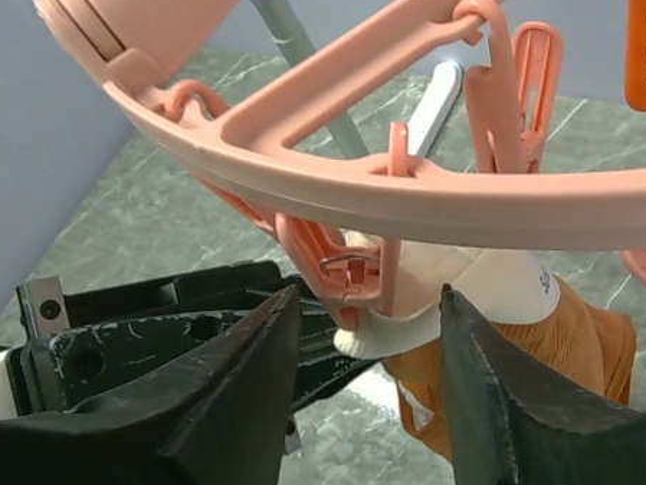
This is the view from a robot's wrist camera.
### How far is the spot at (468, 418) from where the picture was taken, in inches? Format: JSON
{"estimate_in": 3.7}

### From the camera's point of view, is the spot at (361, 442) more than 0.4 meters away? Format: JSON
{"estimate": true}

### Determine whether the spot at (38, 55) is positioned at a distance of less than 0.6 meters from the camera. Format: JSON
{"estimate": false}

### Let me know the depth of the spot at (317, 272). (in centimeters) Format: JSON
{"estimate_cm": 14.9}

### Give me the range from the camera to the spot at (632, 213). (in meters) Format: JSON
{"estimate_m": 0.093}

